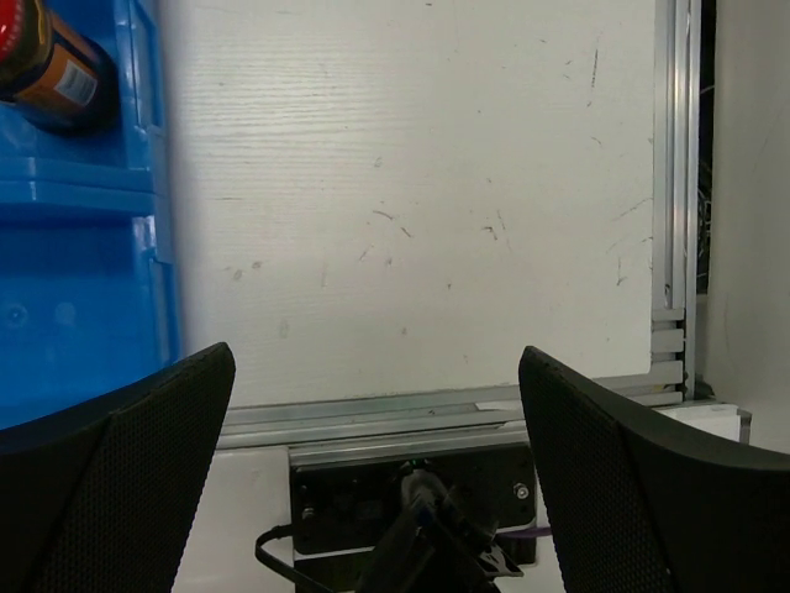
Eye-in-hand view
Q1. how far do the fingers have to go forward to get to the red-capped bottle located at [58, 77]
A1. The red-capped bottle located at [58, 77] is 16.8 centimeters ahead.

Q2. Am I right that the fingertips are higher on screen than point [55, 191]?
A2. No.

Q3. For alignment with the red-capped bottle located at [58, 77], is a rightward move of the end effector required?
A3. No

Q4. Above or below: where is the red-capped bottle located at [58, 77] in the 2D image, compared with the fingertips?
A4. In the 2D image, the red-capped bottle located at [58, 77] is above the fingertips.

